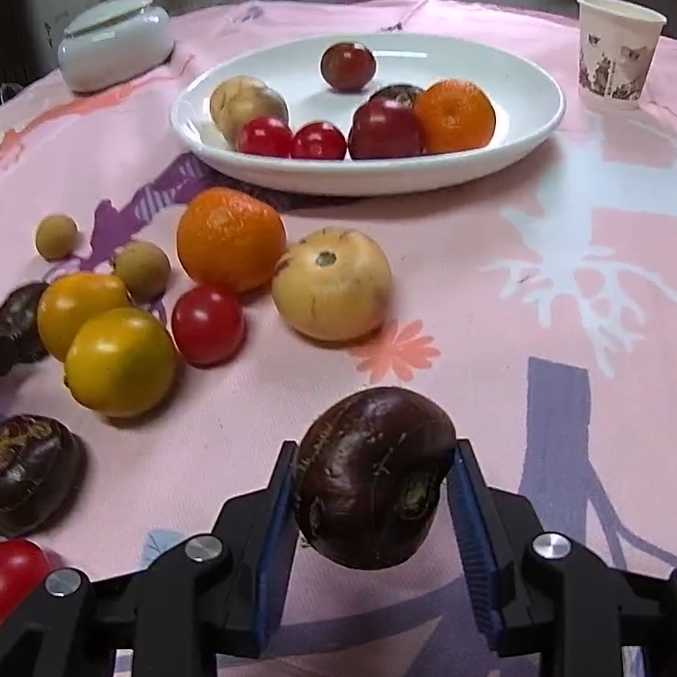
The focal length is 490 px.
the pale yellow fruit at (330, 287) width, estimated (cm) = 4.4
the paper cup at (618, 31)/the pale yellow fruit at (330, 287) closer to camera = pale yellow fruit
